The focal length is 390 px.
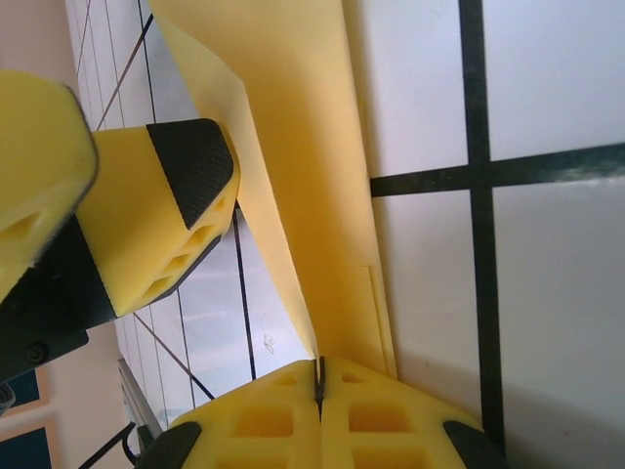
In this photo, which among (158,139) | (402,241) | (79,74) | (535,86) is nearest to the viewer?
(535,86)

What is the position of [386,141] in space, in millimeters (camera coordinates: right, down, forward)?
(15, -19, 76)

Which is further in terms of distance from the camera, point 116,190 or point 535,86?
point 116,190

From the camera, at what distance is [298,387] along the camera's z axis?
0.246ft

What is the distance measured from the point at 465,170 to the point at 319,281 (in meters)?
0.04

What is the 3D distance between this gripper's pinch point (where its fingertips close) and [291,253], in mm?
32

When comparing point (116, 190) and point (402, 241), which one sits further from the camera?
point (116, 190)

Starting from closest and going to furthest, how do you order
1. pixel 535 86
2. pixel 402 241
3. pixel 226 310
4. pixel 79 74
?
pixel 535 86
pixel 402 241
pixel 226 310
pixel 79 74

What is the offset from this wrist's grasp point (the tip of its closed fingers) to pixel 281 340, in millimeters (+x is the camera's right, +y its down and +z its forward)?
(-12, -1, 33)

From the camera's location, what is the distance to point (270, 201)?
9.8 centimetres

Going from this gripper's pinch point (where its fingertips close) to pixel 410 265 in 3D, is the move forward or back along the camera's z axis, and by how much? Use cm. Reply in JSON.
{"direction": "back", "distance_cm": 1.8}

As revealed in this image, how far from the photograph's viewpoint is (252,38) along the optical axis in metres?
0.09

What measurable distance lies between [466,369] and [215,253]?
122mm

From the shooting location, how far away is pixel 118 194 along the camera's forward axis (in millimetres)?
106

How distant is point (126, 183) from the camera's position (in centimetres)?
10.4

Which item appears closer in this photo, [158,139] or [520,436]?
[520,436]

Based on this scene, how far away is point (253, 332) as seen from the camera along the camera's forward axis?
0.14 metres

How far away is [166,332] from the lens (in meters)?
0.28

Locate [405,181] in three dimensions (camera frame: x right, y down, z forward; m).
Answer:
(0.018, -0.011, 0.073)

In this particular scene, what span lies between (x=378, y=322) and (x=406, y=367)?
1.1 centimetres

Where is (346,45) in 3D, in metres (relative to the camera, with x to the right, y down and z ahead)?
(0.007, -0.039, 0.078)

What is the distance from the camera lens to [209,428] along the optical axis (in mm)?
62

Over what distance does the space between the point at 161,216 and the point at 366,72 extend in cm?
6.4

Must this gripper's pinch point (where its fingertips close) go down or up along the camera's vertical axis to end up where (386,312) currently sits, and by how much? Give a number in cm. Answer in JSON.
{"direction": "up", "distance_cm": 1.9}

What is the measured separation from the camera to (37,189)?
0.160 ft

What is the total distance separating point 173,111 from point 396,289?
15.6cm

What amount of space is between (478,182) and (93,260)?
0.11 m
